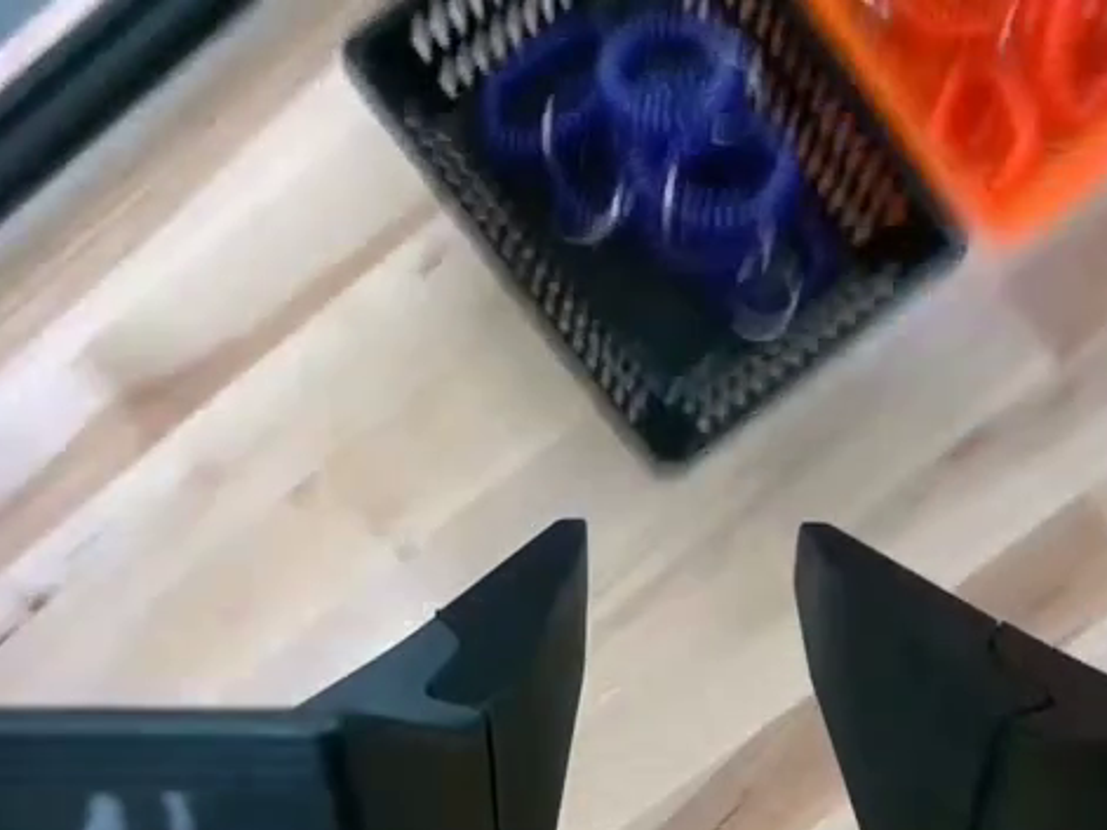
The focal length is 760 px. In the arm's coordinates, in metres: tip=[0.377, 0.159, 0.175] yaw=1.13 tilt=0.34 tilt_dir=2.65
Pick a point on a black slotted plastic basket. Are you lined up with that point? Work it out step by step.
Black slotted plastic basket: at (706, 363)
Going straight down, the gripper lands at: (659, 479)
Offset right in the image ≈ 0.016 m
Offset up in the image ≈ 0.041 m
Image right, in the arm's axes = (cos(yaw), sin(yaw)) = (cos(1.13), sin(1.13)) = (0.427, 0.904)
Image up, in the arm's axes = (-sin(yaw), cos(yaw)) = (-0.904, 0.427)
Move = offset right * image right + offset up * image up = 0.016 * (0.427, 0.904) + 0.041 * (-0.904, 0.427) = (-0.030, 0.032) m
Goal = tip + move = (0.377, 0.159) + (-0.030, 0.032) = (0.347, 0.191) m
Distance to move = sqrt((-0.030)^2 + 0.032^2) = 0.044 m
Lined up (within 0.02 m)? 0.044 >= 0.02, so no
